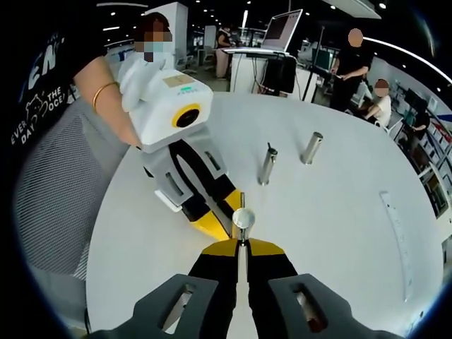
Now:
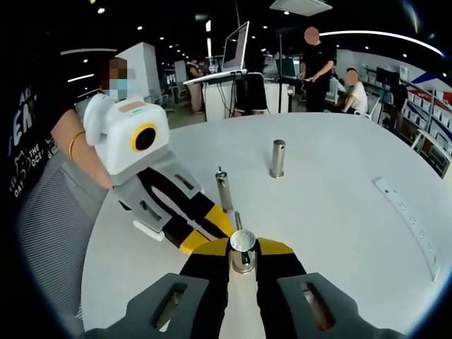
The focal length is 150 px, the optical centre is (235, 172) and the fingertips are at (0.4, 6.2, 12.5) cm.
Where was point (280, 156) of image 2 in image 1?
[315, 147]
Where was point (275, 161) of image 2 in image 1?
[309, 150]
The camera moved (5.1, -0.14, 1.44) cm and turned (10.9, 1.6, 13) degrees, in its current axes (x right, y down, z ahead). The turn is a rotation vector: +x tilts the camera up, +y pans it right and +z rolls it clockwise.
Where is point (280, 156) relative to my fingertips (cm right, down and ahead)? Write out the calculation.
Match in image 1: (315, 147)
Lens distortion: too large to triangulate
Depth by eye: about 22.9 cm
Right of the camera: about 7.2 cm
Down from the camera: about -2.6 cm
Offset = (right, down, depth) - fingertips = (7.2, -2.6, 22.9) - (0.4, 6.2, 12.5) = (6.8, -8.8, 10.4) cm
Is that point where the fingertips would close? no
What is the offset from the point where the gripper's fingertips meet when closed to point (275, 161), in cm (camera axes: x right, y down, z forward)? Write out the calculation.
Match in image 1: (309, 150)
Lens distortion: too large to triangulate
Depth by eye: about 23.8 cm
Right of the camera: about 6.6 cm
Down from the camera: about -1.9 cm
Offset = (right, down, depth) - fingertips = (6.6, -1.9, 23.8) - (0.4, 6.2, 12.5) = (6.2, -8.1, 11.3) cm
Is that point where the fingertips would close? no
